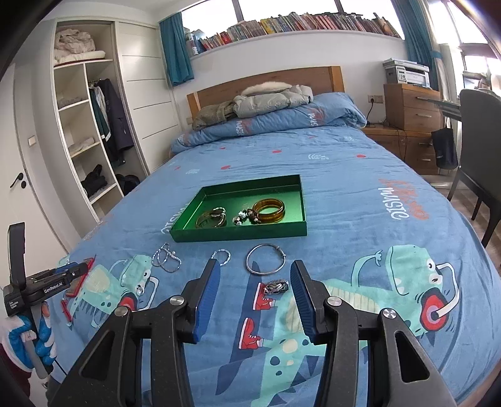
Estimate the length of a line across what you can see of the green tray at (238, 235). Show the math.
Actual span ≈ 30.7 cm
Edge pixels: (180, 214), (303, 205)
Apparent span = √((303 - 180)² + (214 - 205)²) = 123 px
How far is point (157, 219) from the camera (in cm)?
54.3
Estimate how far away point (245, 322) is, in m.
0.240
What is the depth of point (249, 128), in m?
1.323
